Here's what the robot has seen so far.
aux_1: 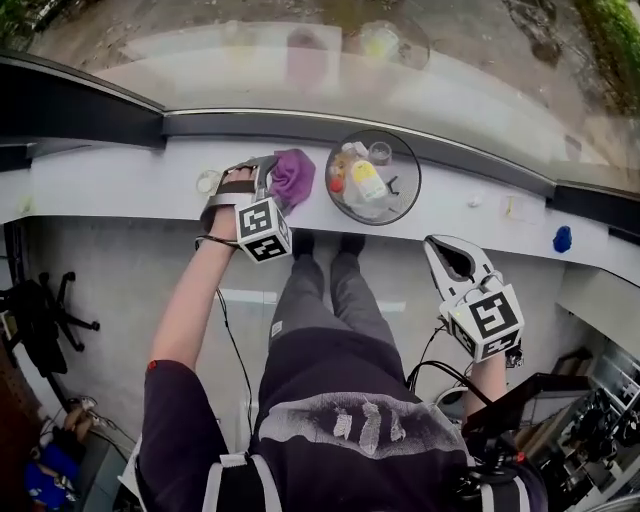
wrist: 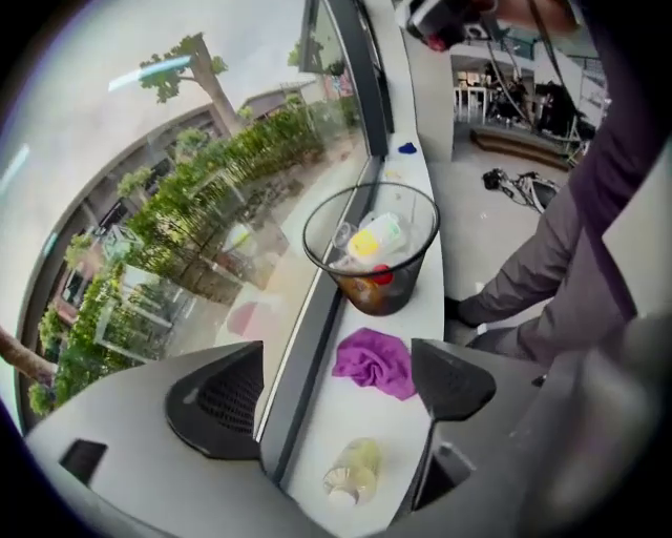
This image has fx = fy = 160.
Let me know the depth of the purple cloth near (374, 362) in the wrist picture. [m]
0.289 m.

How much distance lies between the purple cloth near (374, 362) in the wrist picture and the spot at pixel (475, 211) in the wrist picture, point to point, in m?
1.238 m.

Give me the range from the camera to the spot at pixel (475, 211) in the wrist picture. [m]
0.895 m.

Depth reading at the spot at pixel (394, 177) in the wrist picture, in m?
0.688 m.

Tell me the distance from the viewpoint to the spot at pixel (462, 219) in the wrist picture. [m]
0.886 m.

